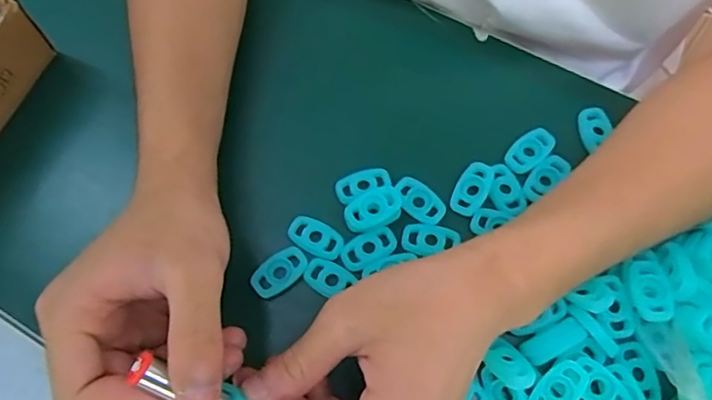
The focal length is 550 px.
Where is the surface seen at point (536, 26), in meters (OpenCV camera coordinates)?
(0.112, -0.108, 0.345)

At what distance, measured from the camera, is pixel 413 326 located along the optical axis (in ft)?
0.745

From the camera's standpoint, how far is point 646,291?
0.938 ft

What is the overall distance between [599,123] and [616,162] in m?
0.066

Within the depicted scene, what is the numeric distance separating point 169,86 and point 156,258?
0.326ft

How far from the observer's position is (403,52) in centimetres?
36.5

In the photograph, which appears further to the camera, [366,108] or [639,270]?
[366,108]

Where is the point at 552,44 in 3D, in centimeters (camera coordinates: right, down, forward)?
(12.6, -10.0, 35.6)

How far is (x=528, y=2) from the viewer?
1.075 ft

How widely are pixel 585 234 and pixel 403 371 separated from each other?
108mm

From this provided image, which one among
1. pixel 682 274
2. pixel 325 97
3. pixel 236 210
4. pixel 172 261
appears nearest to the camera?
pixel 172 261

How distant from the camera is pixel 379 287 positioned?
24.0 cm

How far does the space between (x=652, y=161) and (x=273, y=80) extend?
0.717 ft

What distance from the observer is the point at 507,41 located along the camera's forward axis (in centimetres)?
36.7

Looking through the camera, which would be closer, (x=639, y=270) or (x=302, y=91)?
(x=639, y=270)

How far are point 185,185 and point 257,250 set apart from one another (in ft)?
0.226

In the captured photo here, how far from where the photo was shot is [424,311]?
23.1cm

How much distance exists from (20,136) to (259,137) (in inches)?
6.23

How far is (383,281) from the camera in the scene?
242 mm

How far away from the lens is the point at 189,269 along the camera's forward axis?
9.07 inches

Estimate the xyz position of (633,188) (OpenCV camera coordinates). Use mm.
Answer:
(131, -5, 261)

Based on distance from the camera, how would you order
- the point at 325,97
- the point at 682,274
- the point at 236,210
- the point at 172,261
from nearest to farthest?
1. the point at 172,261
2. the point at 682,274
3. the point at 236,210
4. the point at 325,97
